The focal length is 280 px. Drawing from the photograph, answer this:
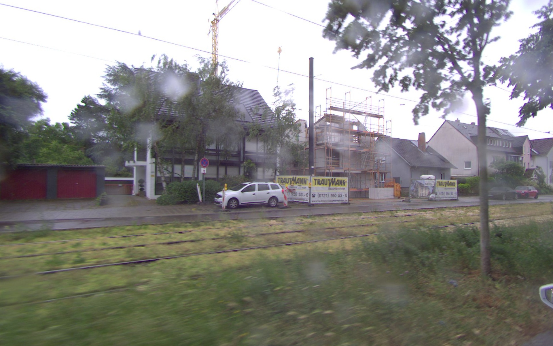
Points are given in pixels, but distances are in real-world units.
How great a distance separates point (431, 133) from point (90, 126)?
187 ft

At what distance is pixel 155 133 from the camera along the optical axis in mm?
18334

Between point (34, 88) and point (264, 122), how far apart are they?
16.8 m

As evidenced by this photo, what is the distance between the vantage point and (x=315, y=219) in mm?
11239

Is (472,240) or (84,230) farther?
(84,230)

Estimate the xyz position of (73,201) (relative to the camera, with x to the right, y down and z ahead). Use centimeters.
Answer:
(-1371, 168, 1899)

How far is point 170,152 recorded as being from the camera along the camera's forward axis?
2034cm

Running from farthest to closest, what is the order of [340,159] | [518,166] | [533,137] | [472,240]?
[533,137]
[518,166]
[340,159]
[472,240]

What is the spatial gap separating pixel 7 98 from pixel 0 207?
588 cm

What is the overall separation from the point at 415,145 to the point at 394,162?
615cm

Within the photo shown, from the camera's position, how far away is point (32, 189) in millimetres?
20134

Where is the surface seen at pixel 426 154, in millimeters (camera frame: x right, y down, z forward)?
(21032, -2739, 40431)

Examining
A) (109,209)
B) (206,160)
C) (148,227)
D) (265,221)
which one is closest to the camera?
(148,227)

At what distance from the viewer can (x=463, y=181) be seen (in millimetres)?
35588

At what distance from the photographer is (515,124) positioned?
26.1 feet

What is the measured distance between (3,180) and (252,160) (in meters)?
17.4

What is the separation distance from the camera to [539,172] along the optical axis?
154 ft

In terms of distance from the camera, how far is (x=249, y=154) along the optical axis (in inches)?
1030

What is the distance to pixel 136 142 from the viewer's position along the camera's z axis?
62.3 ft

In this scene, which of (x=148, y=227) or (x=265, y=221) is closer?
(x=148, y=227)

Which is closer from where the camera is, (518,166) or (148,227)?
(148,227)

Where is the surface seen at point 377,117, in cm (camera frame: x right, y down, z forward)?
(1154, -648, 3306)

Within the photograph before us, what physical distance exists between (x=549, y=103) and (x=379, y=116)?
85.1 ft
